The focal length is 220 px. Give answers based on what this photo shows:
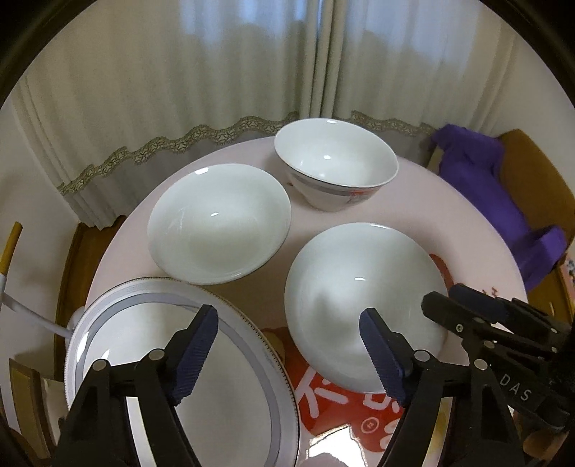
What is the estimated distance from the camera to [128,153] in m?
0.812

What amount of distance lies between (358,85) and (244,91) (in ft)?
1.601

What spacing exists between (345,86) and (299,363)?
3.265 ft

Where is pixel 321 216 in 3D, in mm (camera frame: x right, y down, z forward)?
(55, -54, 317)

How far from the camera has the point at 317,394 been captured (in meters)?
0.201

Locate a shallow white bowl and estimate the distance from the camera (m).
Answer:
(219,222), 0.286 m

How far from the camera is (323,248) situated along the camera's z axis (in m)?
0.230

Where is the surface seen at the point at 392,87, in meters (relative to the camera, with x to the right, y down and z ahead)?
(0.511, -0.773, 0.758)

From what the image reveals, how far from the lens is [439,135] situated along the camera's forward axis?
856 millimetres

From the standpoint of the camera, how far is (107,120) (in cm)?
62.2

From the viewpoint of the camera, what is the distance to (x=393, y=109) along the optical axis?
2.854ft

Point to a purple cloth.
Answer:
(485, 194)

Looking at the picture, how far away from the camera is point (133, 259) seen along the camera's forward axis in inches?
10.76

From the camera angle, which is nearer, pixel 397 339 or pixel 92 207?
pixel 397 339

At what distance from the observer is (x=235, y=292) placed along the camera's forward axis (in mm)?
256

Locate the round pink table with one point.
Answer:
(272, 305)

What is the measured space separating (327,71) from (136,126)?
81.6 centimetres

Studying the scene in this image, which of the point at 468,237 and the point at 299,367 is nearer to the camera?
the point at 299,367

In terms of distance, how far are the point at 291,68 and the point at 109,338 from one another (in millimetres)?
984

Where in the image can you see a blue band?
[323, 189]

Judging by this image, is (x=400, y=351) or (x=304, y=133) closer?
(x=400, y=351)
